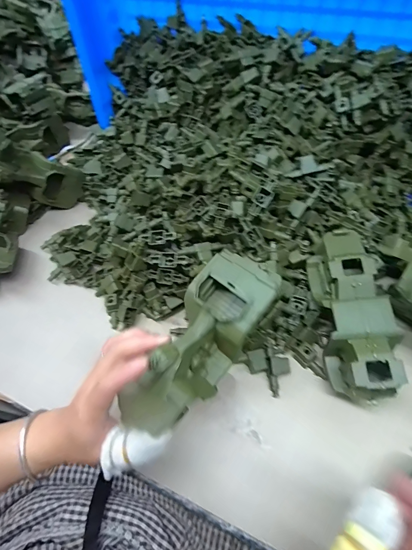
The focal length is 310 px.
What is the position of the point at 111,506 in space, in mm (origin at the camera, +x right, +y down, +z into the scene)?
(-130, 318, 427)

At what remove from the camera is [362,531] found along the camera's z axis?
8.34 inches

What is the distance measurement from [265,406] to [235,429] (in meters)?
0.044

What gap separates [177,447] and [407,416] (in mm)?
262

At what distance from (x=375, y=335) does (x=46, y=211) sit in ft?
1.862

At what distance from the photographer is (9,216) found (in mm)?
514

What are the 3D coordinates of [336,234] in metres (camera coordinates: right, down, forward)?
(0.159, -0.049, 0.379)

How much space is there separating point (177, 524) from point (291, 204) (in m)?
0.495

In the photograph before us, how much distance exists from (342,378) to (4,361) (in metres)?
0.539

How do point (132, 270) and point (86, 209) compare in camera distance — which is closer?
point (132, 270)

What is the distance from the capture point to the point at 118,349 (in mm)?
269

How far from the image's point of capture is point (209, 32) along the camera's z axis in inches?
21.93

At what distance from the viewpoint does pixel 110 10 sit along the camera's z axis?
1.901ft

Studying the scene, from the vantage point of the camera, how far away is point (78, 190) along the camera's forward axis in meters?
0.570

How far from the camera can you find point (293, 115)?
49.4cm

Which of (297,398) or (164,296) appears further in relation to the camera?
(164,296)

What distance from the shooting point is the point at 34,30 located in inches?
29.73

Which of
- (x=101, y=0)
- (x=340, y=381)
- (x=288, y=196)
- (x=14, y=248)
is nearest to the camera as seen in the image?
(x=340, y=381)

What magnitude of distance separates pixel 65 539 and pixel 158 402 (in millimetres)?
299

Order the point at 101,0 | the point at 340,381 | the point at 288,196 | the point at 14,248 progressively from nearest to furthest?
the point at 340,381, the point at 288,196, the point at 14,248, the point at 101,0

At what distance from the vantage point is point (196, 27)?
1.871 feet

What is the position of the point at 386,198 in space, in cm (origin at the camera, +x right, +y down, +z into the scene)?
(28.3, -12.0, 48.5)

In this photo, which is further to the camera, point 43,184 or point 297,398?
point 43,184
